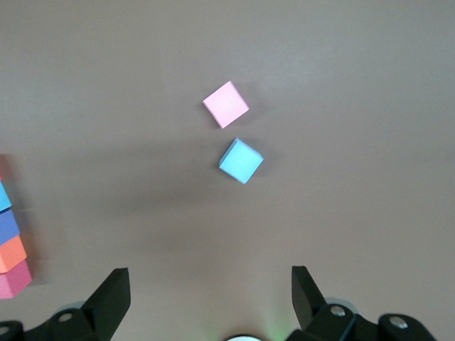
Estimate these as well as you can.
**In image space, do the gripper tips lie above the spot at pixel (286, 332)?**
Yes.

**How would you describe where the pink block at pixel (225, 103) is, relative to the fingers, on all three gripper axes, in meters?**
0.006 m to the right / 0.143 m up / 0.350 m forward.

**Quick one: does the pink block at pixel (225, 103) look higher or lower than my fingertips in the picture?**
Higher.

